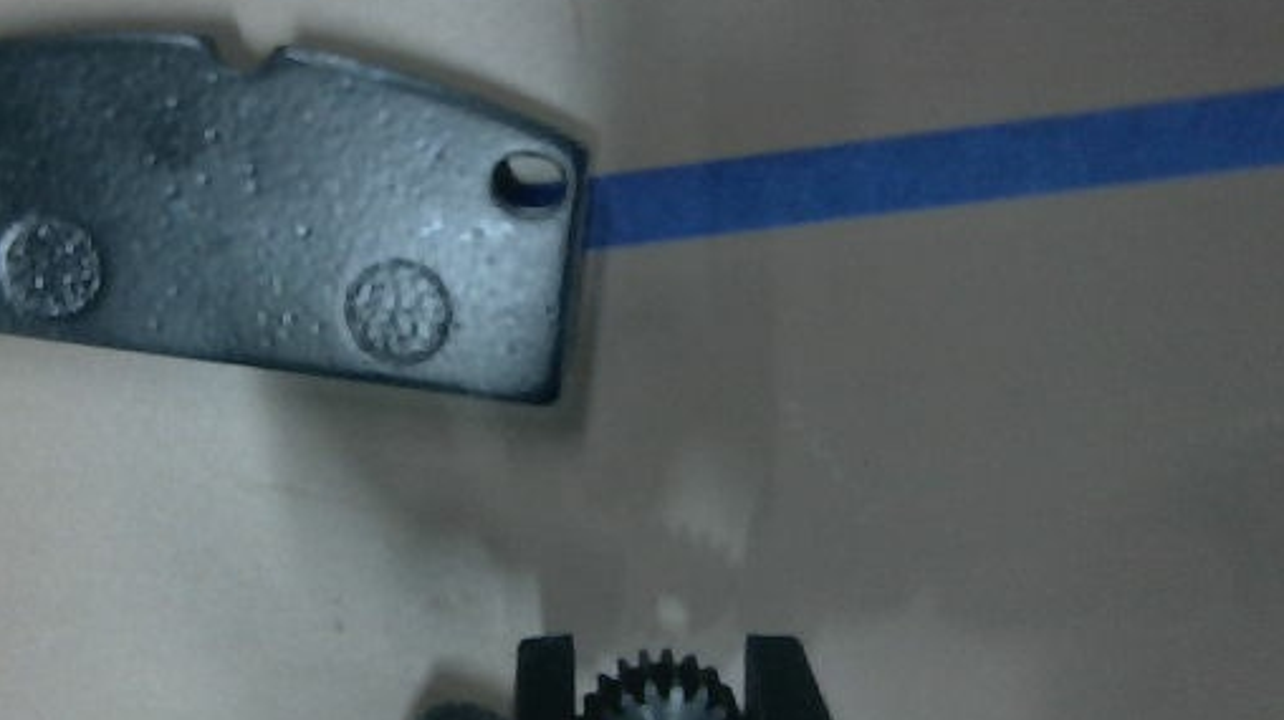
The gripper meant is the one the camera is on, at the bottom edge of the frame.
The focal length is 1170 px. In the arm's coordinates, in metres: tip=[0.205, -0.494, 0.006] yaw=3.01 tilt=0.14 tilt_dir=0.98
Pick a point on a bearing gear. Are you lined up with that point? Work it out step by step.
Bearing gear: at (666, 716)
Where the gripper would land: (658, 709)
Offset right in the picture: about 0.000 m
Offset up in the picture: about 0.006 m
Picture right, in the arm's axes = (cos(yaw), sin(yaw)) = (cos(3.01), sin(3.01)) = (-0.991, 0.131)
Picture up, in the arm's axes = (-sin(yaw), cos(yaw)) = (-0.131, -0.991)
Move = offset right * picture right + offset up * picture up = 0.000 * (-0.991, 0.131) + 0.006 * (-0.131, -0.991) = (-0.001, -0.006) m
Goal = tip + move = (0.205, -0.494) + (-0.001, -0.006) = (0.204, -0.500) m
Length of the move = sqrt((-0.001)^2 + (-0.006)^2) = 0.006 m
Lined up (within 0.02 m)? 0.006 < 0.02, so yes
